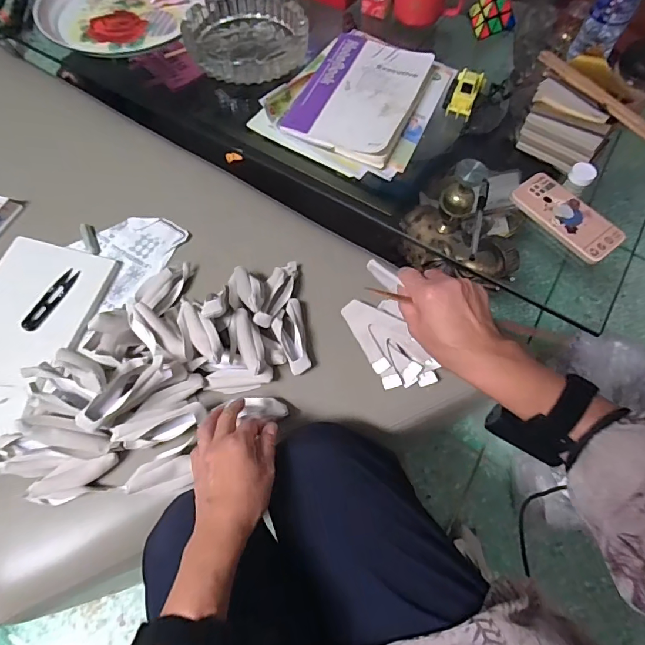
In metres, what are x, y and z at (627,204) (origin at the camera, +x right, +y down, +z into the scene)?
(0.908, -0.352, 1.284)

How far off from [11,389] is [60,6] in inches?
29.87

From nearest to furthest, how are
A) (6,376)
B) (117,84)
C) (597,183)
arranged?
(6,376) → (117,84) → (597,183)

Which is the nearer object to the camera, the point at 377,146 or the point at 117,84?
the point at 377,146

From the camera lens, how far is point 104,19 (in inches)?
32.48

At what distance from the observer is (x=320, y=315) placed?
0.619 m

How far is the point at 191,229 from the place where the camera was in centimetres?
68.3

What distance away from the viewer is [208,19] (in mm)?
797

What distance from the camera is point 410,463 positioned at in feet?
3.107

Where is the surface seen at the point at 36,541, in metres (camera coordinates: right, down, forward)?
(-0.331, 0.254, 0.499)

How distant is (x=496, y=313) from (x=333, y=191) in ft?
1.706

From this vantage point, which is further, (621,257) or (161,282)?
(621,257)

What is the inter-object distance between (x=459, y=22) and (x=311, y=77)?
0.400 m

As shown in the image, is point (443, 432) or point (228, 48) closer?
point (228, 48)

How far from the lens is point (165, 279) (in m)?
0.606

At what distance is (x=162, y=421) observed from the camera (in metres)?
0.512

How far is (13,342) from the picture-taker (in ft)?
1.900

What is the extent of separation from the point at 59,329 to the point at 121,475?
22.3cm

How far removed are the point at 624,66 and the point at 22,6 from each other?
3.476 feet

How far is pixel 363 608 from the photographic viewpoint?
0.401 m

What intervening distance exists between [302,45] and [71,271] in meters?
0.533

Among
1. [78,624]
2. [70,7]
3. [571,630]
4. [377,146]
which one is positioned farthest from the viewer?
[70,7]

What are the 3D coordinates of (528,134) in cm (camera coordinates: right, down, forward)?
(32.5, -29.6, 68.2)
